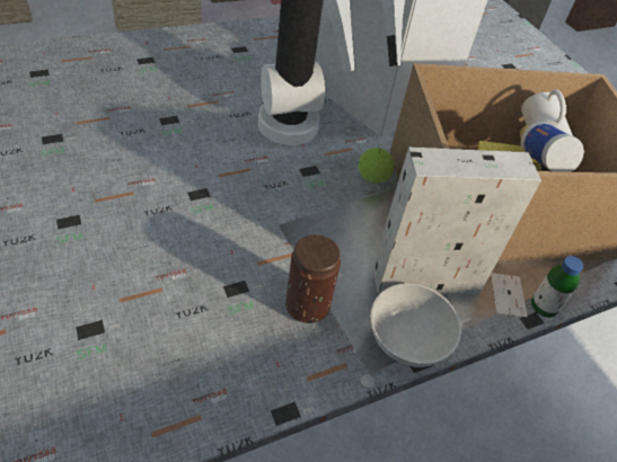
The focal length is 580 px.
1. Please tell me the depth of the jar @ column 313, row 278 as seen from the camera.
85.1 cm
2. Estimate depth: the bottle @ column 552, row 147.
93.8 cm
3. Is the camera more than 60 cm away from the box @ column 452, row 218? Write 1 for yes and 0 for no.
1
